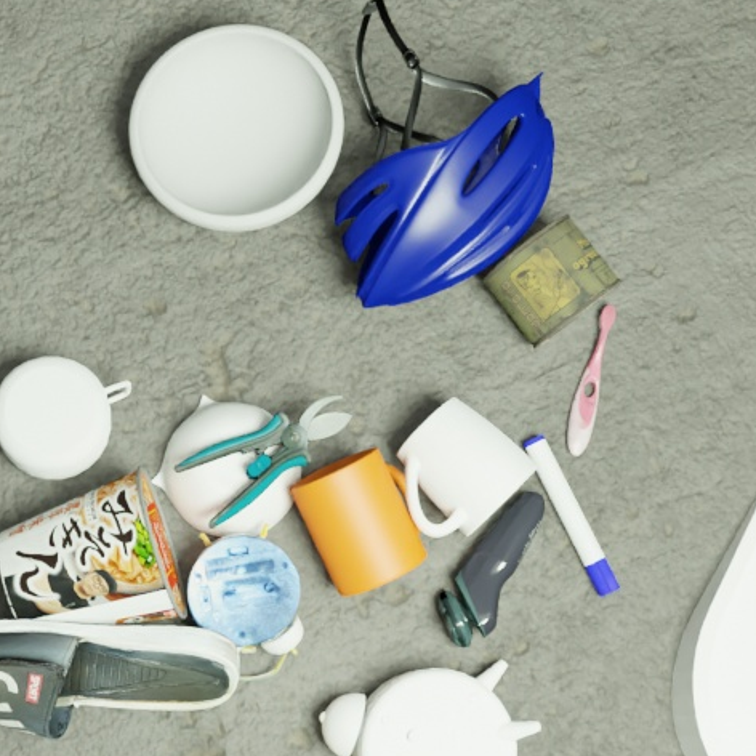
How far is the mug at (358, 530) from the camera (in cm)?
118.6
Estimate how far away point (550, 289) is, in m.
1.183
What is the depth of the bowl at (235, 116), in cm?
122.8
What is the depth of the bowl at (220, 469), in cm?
119.6
